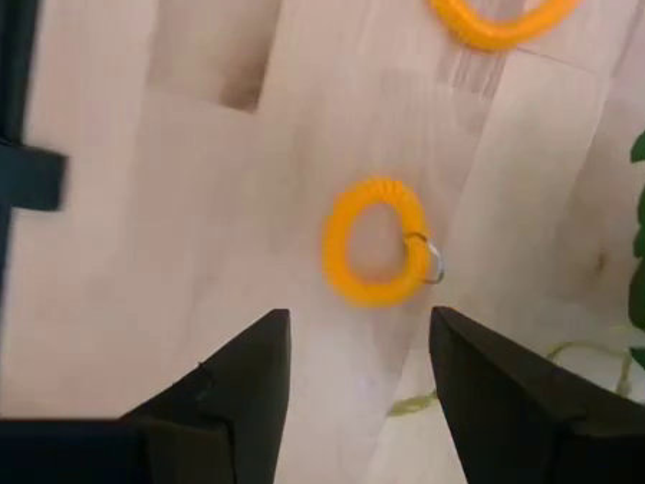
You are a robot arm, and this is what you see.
Work out how far the surface at (217, 282) is from the surface at (309, 451). [m] Answer in JSON. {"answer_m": 0.101}
Out of the surface at (78, 89) and the surface at (309, 451), which one is the farther away? Answer in JSON. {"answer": "surface at (309, 451)"}
Is the separation between the surface at (40, 349) and the camera under 0.1 m? Answer in JSON. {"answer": false}
What's the depth of the surface at (137, 256) in this frame? [m] Answer in JSON. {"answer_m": 0.210}
Estimate depth: the surface at (408, 270). [m] Answer in JSON. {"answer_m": 0.213}
What distance is there between the surface at (137, 256) and the surface at (606, 285)? [m] Answer in JSON. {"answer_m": 0.219}
distance camera the surface at (606, 285)
[m] Answer in JSON. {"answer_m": 0.219}
Depth of the surface at (217, 282) from the viewer? [m] Answer in JSON. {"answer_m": 0.214}
